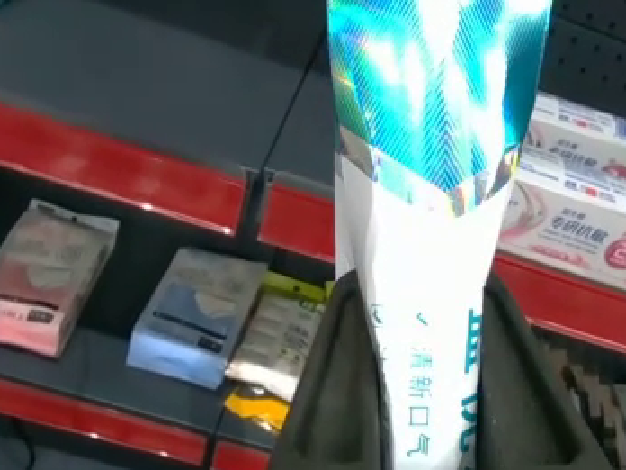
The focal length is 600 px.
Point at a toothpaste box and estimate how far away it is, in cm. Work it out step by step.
Pixel: (594, 225)
Endpoints: (579, 273), (609, 175)
Size in the image = sqrt((609 - 579)^2 + (273 - 175)^2) = 102 px
Actual size: about 6.9 cm
Depth = focal length * actual size / size in the image = 600 * 6.9 / 102 = 40.6 cm
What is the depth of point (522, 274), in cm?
41.6
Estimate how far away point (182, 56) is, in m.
0.466
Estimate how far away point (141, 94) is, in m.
0.419
